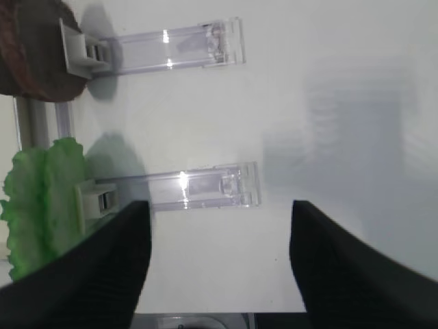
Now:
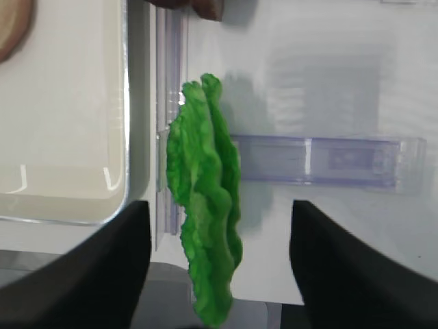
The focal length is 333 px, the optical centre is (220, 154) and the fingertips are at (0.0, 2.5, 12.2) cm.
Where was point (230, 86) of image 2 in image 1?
[107, 142]
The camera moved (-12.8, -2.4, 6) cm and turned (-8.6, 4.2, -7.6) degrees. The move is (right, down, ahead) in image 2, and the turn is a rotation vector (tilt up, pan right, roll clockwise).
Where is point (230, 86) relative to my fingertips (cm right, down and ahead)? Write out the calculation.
Match in image 1: (107, 142)
Lens distortion: small
With the camera's turn undone = (107, 142) rotated by (8.6, -4.2, 7.6) degrees = (83, 73)
Parallax in x = 83 - 230 = -147 px
Pixels from centre = 83 - 220 = -137 px
Depth = (focal length * move right - pixels from centre * move ahead) / parallax = (333 * (-12.8) - (-137) * 6) / (-147) = (-4262.4 - (-822)) / (-147) = -3440.4 / (-147) = 23.4 cm
Right of the camera = (x - centre x) * depth / focal length = (230 - 220) * 23.4 / 333 = 0.7 cm
Down from the camera = (y - centre y) * depth / focal length = (86 - 154) * 23.4 / 333 = -4.8 cm
From the fingertips = (right, down, depth) - fingertips = (0.7, -4.8, 23.4) - (0.0, 2.5, 12.2) = (0.7, -7.3, 11.2) cm
Between the fingers? no
